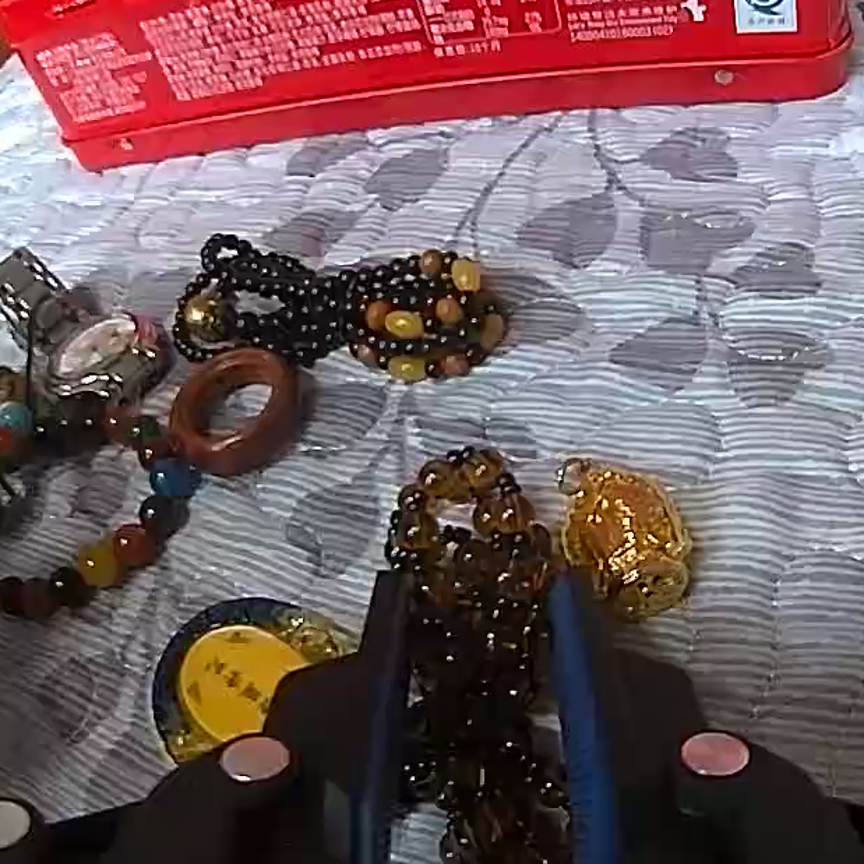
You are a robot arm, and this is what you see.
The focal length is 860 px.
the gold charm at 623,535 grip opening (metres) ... 0.020
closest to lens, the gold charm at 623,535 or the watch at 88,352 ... gold charm
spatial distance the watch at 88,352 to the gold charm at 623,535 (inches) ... 5.3
